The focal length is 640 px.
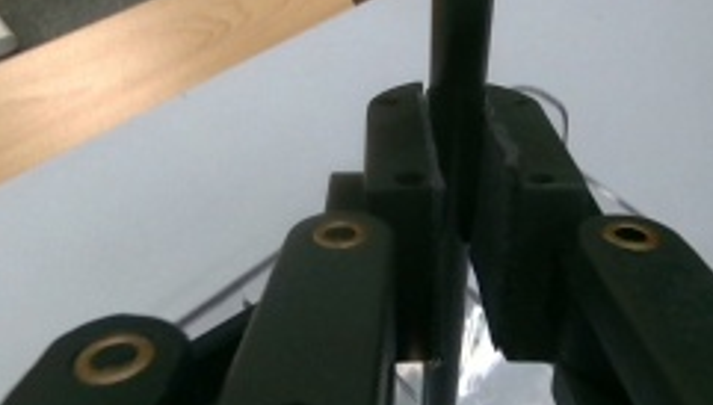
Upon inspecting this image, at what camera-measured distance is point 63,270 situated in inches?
9.54

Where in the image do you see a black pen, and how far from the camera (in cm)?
(460, 36), 9.1 cm

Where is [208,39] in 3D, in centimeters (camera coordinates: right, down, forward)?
(-7.9, -8.8, 35.4)

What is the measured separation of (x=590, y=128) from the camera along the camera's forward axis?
286 millimetres

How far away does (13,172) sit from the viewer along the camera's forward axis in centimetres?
29.5

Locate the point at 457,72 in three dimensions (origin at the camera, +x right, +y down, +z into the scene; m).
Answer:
(0.015, -0.019, 0.095)

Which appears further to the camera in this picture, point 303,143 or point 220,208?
point 303,143

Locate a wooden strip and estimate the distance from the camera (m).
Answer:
(7, 125), 0.314 m

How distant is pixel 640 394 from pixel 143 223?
223mm

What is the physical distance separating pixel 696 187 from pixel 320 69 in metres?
0.18

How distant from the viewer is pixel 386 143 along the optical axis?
0.10 meters

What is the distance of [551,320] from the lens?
89 mm

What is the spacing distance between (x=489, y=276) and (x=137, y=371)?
5.1cm

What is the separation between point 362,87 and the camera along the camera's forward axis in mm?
303

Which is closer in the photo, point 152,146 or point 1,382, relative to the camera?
point 1,382

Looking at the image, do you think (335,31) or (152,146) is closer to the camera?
(152,146)

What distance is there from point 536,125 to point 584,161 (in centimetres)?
18.8

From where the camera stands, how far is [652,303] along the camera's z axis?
0.07 meters

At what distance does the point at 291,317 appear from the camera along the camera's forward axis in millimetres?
68
